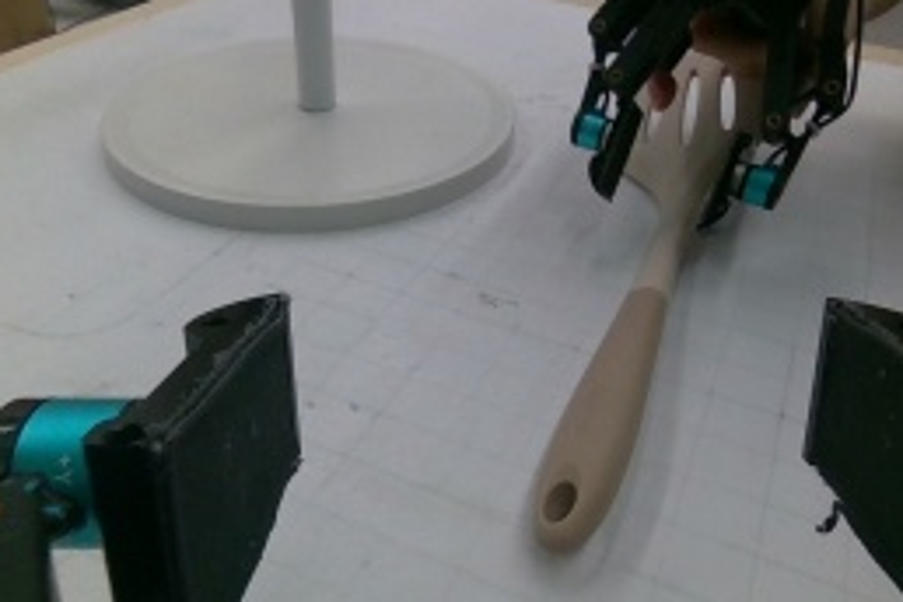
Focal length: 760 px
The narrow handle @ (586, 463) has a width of 2.2 centimetres.
